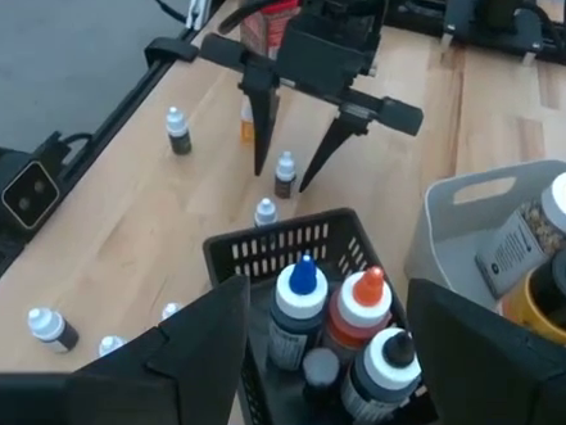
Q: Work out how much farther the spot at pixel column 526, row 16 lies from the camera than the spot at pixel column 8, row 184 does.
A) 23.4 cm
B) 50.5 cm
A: A)
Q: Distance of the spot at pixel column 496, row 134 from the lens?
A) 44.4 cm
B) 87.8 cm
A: A)
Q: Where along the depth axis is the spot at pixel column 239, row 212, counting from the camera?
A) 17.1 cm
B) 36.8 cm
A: B)
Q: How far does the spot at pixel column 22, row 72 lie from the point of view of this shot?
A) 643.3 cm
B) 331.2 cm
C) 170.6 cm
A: C)
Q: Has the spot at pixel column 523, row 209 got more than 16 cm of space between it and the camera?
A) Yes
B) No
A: A)
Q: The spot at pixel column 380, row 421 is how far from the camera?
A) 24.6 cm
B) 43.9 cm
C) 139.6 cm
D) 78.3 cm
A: A)
